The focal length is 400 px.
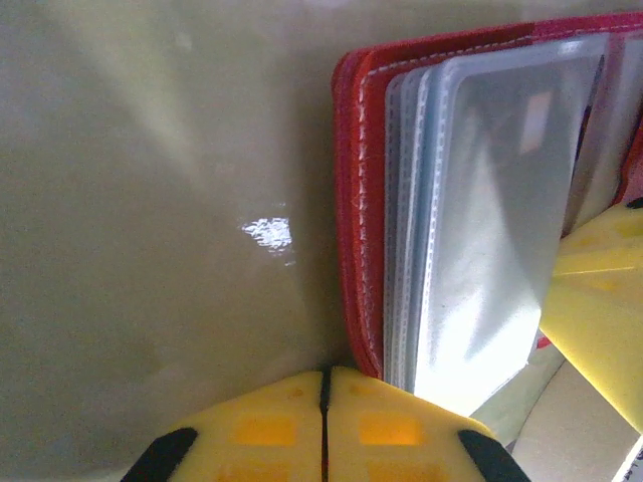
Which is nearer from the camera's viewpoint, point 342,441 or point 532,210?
point 342,441

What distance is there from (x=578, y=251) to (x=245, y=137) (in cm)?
9.7

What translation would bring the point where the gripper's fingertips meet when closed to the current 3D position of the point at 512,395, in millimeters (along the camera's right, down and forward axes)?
(77, 33, 65)

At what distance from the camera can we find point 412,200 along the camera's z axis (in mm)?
66

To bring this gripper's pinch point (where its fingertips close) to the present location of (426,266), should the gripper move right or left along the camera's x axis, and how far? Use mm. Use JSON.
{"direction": "right", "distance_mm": 18}

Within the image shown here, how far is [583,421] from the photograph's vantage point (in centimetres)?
16.5

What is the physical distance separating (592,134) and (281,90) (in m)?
0.09

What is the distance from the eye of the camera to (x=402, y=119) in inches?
2.38

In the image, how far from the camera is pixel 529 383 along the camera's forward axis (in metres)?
0.17

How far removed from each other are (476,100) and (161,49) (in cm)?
4.8

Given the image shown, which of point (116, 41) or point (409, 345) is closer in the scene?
point (116, 41)

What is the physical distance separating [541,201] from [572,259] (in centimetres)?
2.9

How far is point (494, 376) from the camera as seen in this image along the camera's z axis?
10.9 centimetres

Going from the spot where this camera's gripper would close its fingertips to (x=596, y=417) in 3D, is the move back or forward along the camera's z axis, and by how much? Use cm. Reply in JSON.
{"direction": "forward", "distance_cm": 6.8}

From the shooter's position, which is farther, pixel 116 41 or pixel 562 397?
pixel 562 397

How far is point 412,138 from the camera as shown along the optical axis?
6.1cm

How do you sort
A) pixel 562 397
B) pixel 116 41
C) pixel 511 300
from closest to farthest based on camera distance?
pixel 116 41
pixel 511 300
pixel 562 397

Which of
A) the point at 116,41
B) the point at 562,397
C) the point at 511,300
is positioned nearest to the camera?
the point at 116,41

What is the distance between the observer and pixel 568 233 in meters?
0.12

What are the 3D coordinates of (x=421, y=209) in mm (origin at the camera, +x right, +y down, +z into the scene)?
(17, -5, 67)

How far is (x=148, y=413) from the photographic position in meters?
0.07

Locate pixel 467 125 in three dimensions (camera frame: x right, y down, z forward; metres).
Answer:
(0.024, -0.019, 0.064)

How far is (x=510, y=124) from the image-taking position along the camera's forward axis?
0.07 metres

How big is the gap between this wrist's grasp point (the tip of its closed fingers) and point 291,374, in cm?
1.2

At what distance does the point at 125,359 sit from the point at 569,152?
0.332 ft

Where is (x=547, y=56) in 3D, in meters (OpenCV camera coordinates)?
(0.041, -0.034, 0.072)

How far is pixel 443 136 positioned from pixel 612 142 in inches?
3.27
